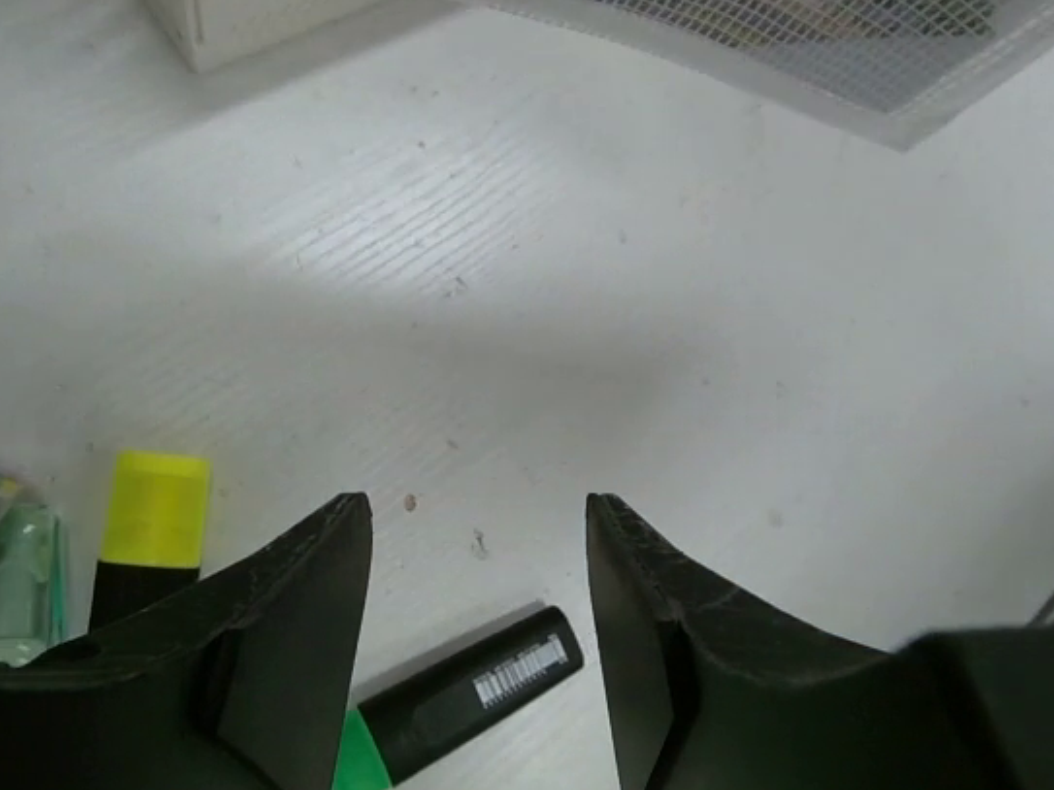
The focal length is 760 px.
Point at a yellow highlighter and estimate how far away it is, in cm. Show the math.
Pixel: (158, 503)
Edge pixels: (104, 537), (200, 551)
Apparent size = sqrt((200 - 104)^2 + (551 - 537)^2) = 97 px
Actual size: about 2.6 cm
Depth = focal length * actual size / apparent size = 760 * 2.6 / 97 = 20.4 cm
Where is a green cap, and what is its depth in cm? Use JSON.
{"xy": [362, 779], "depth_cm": 22.1}
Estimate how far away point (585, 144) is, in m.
0.29
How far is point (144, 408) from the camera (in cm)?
22.8
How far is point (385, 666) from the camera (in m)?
0.24
